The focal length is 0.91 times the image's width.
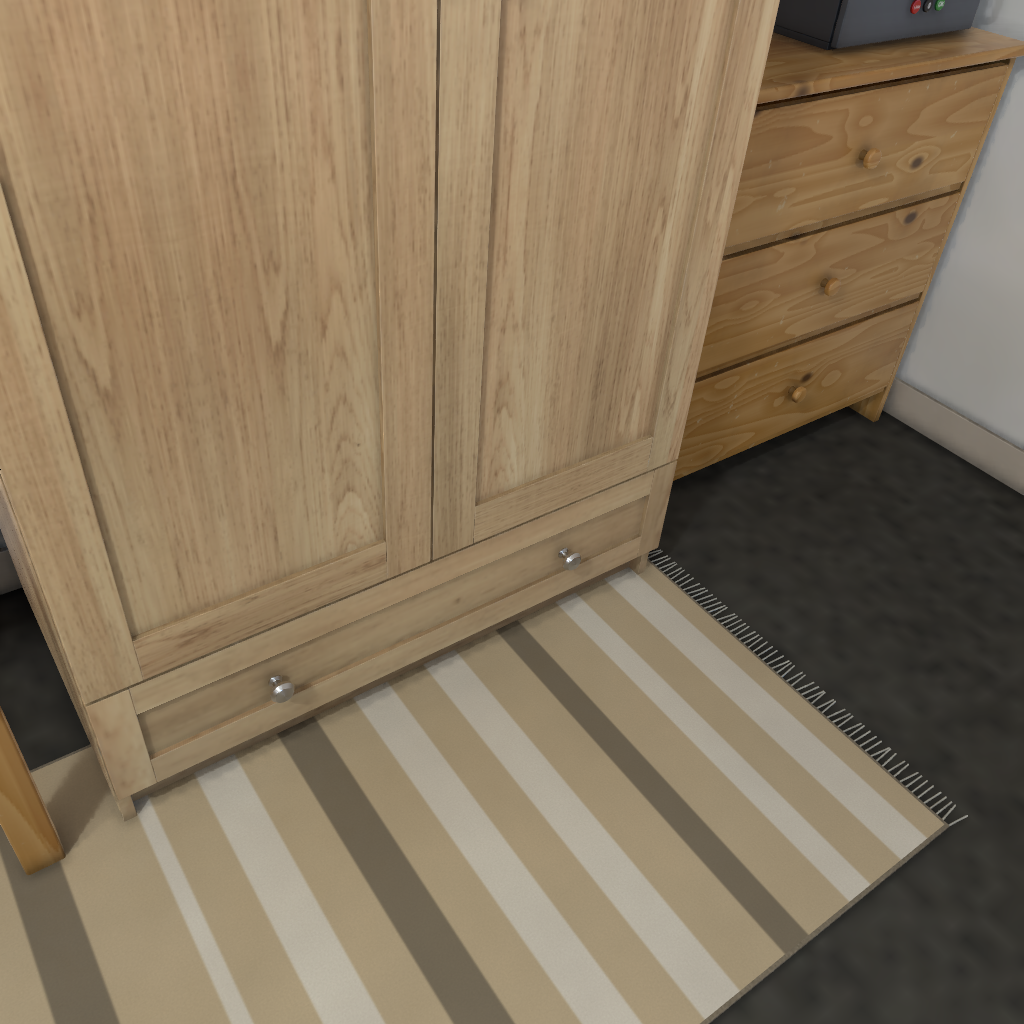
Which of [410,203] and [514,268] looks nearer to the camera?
[410,203]

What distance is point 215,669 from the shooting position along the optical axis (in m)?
1.21

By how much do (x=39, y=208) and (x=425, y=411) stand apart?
494 millimetres

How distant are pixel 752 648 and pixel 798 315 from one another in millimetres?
627

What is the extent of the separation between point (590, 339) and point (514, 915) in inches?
30.42

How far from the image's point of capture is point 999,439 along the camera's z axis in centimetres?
202.7

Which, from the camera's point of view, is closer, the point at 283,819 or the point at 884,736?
the point at 283,819

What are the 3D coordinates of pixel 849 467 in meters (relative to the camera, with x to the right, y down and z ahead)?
(0.739, -0.097, 2.064)

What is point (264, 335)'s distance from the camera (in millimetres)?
982

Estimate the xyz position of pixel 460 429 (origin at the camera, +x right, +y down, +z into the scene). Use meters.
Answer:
(-0.067, -0.107, 1.223)

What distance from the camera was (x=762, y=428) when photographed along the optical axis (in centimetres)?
191.8

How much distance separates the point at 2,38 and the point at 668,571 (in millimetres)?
1344

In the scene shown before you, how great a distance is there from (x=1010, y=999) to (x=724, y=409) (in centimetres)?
103.5

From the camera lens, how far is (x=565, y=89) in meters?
1.03

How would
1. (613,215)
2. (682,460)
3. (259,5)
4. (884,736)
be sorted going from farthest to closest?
(682,460)
(884,736)
(613,215)
(259,5)

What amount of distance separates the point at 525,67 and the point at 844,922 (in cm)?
113.8

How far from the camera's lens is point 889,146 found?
1.63 metres

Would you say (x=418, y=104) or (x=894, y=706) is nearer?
(x=418, y=104)

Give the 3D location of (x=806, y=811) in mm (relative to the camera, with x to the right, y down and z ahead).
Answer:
(433, 440, 1386)

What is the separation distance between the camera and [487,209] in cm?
104.8

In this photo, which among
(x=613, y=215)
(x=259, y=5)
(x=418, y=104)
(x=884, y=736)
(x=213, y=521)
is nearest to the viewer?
(x=259, y=5)

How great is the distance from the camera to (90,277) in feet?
2.77

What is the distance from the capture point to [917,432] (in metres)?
2.19
